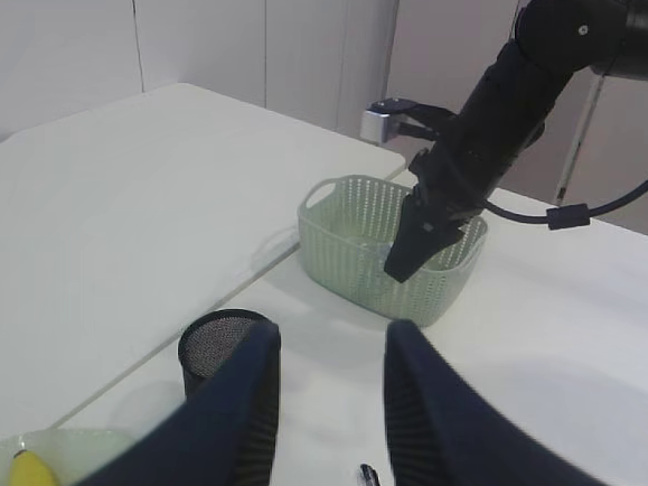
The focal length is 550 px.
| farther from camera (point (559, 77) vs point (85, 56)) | point (85, 56) |
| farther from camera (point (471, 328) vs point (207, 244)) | point (207, 244) |
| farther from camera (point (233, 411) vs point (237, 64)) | point (237, 64) |
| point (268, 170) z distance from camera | 93.8 cm |
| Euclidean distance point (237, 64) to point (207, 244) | 81.9 cm |
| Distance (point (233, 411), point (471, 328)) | 59.9 cm |
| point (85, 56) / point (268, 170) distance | 45.3 cm |
